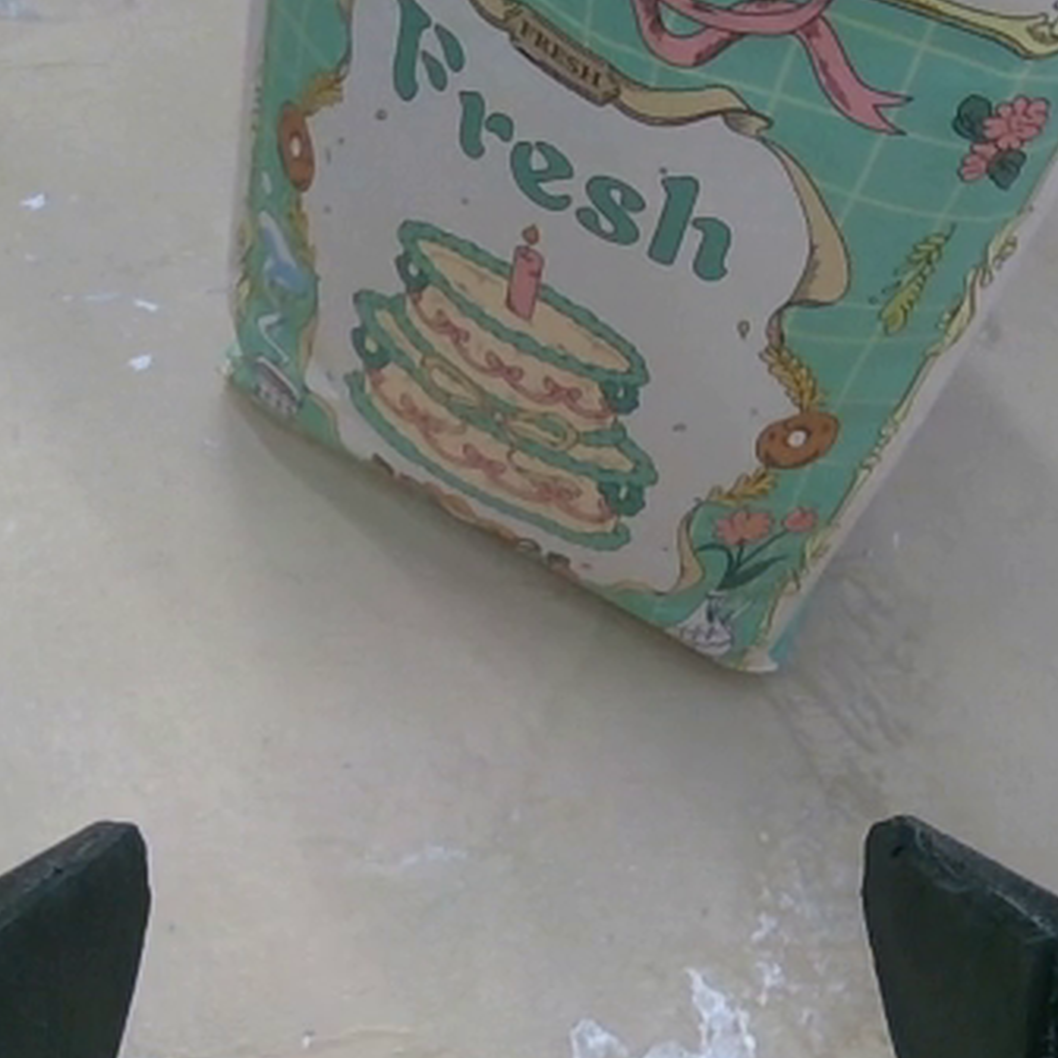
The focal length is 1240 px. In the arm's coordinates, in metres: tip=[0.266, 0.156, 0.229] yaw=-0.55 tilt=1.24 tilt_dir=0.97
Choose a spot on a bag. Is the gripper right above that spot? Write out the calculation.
Bag: at (628, 231)
Where the gripper would land: (388, 1021)
Error right in the picture ≈ 0.034 m
Error up in the picture ≈ 0.142 m
Picture right, in the arm's axes = (cos(yaw), sin(yaw)) = (cos(-0.55), sin(-0.55)) = (0.853, -0.523)
Picture up, in the arm's axes = (-sin(yaw), cos(yaw)) = (0.523, 0.853)
Move = error right · picture right + error up · picture up = 0.034 · (0.853, -0.523) + 0.142 · (0.523, 0.853) = (0.103, 0.103) m
New position = tip + move = (0.266, 0.156) + (0.103, 0.103) = (0.369, 0.259) m
Length of the move = √(0.103² + 0.103²) = 0.146 m
Lined up (within 0.02 m)? 0.146 ≥ 0.02, so no
